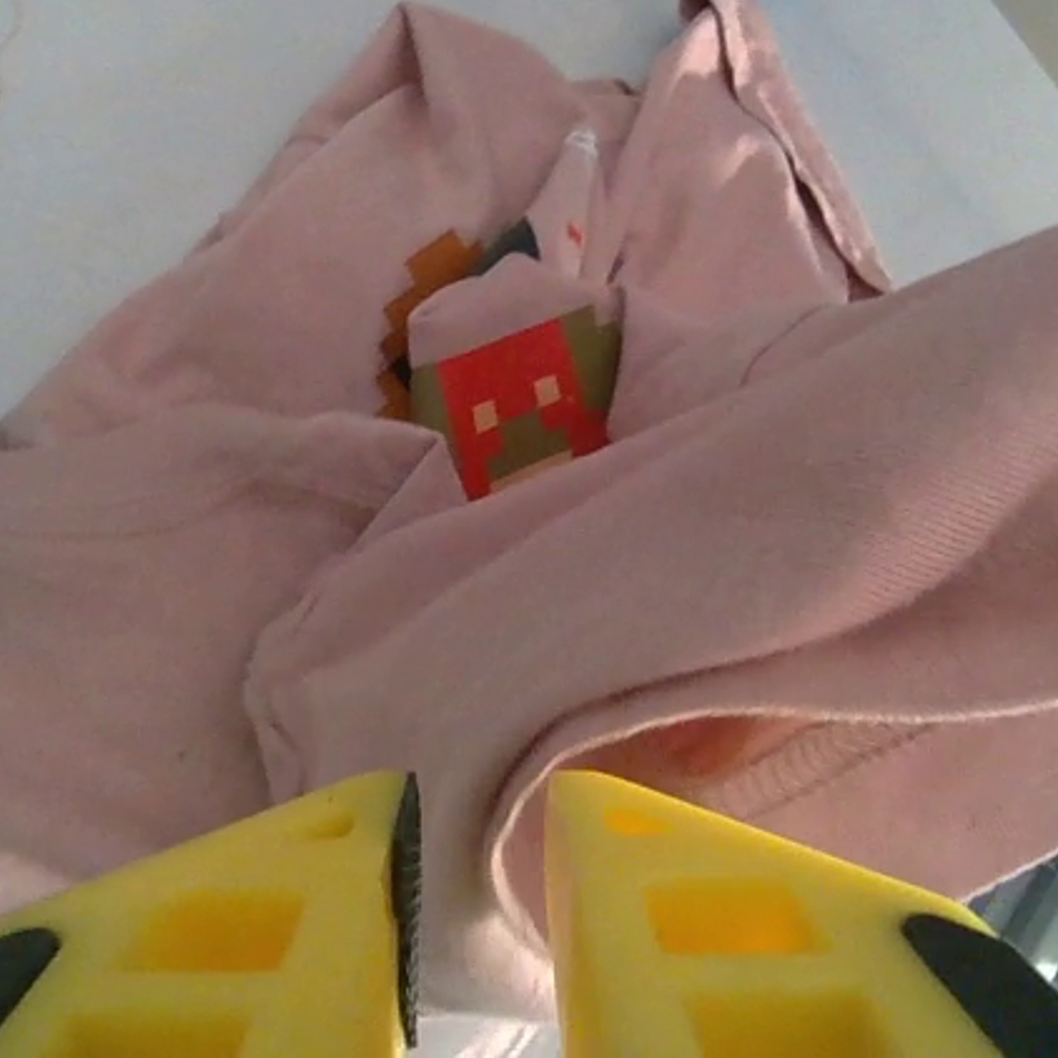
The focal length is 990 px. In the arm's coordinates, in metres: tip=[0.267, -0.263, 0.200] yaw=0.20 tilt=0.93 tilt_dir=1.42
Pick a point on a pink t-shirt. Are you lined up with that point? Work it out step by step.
Pink t-shirt: at (41, 582)
Spot straight below the gripper: (190, 856)
Error right in the image ~ -0.044 m
Error up in the image ~ 0.055 m
Image right, in the arm's axes = (cos(yaw), sin(yaw)) = (cos(0.20), sin(0.20)) = (0.980, 0.199)
Image up, in the arm's axes = (-sin(yaw), cos(yaw)) = (-0.199, 0.980)
Move = error right * image right + error up * image up = -0.044 * (0.980, 0.199) + 0.055 * (-0.199, 0.980) = (-0.054, 0.045) m
New position = tip + move = (0.267, -0.263) + (-0.054, 0.045) = (0.213, -0.218) m
Distance to move = sqrt((-0.054)**2 + 0.045**2) = 0.070 m
Lined up (within 0.02 m)? 0.070 >= 0.02, so no
